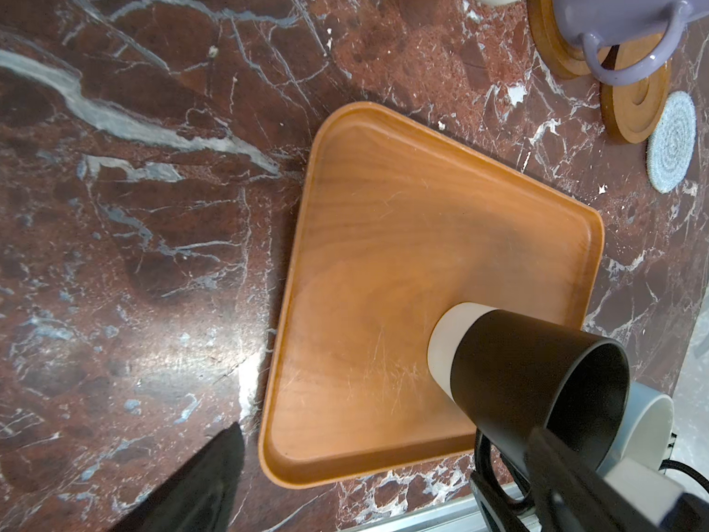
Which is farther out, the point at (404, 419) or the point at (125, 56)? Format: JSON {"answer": "point at (404, 419)"}
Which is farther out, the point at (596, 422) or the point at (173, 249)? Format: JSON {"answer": "point at (596, 422)"}
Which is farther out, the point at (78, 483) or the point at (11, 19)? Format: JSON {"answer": "point at (78, 483)"}
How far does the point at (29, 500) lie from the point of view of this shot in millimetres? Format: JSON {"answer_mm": 160}
